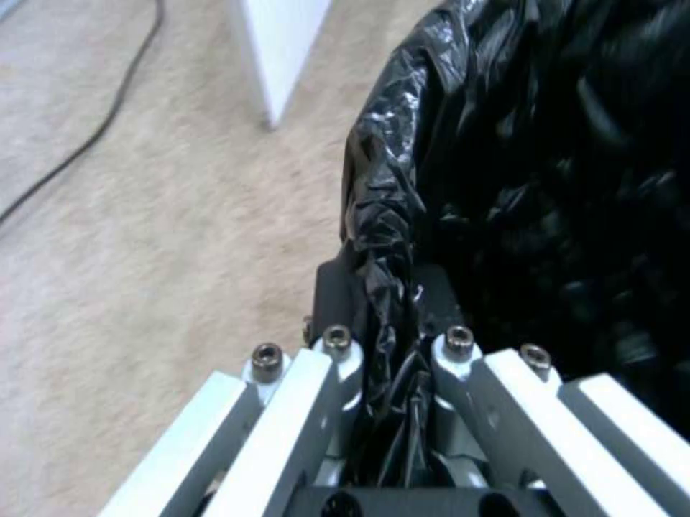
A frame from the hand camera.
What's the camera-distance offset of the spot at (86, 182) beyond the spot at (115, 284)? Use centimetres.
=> 8.1 centimeters
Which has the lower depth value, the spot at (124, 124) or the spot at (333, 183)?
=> the spot at (333, 183)
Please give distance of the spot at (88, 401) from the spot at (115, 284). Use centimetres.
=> 11.2 centimeters
